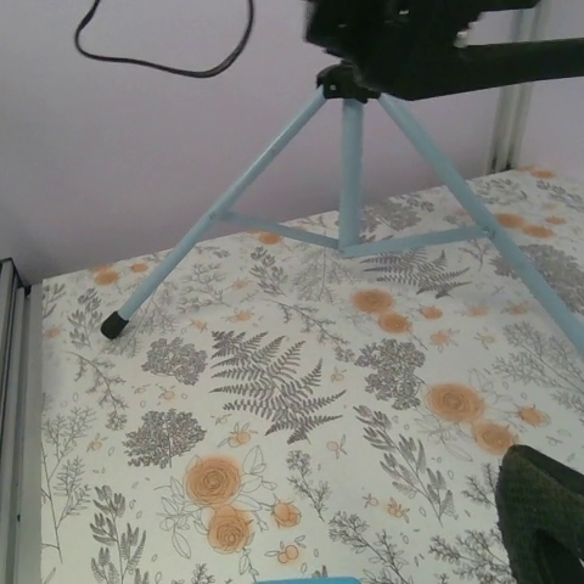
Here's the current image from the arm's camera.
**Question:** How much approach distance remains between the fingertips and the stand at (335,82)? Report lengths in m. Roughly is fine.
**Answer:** 0.41 meters from the fingertips.

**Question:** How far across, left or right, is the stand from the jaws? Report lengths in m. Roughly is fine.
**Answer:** Close to 0.08 meters to the right.

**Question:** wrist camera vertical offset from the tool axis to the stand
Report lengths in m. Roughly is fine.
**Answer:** 0.05 meters up in the tool frame.

